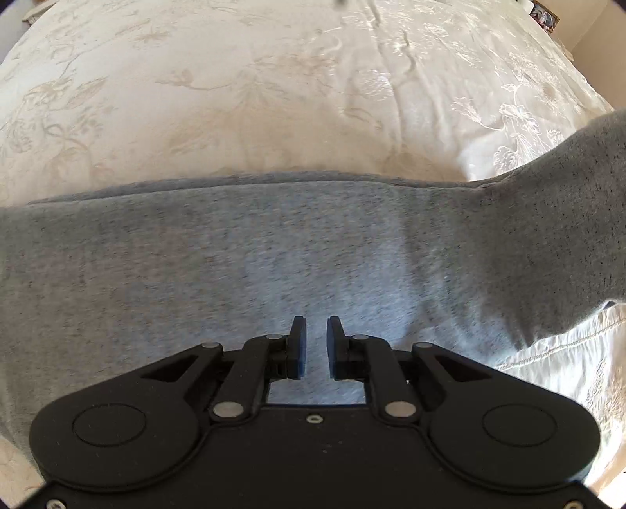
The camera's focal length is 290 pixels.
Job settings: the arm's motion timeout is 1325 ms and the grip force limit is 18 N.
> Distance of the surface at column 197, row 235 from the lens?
The depth is 18 cm.
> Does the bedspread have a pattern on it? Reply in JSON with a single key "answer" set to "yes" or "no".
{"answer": "yes"}
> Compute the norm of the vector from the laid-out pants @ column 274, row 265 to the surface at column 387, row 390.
13 cm
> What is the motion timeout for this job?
1325 ms
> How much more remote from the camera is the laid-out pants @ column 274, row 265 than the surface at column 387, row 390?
12 cm, approximately.
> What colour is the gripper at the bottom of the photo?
Black
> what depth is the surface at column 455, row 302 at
21 cm.
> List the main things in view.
Gripper, fabric garment, bed cover
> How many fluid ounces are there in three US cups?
There are 24 US fluid ounces in three US cups.
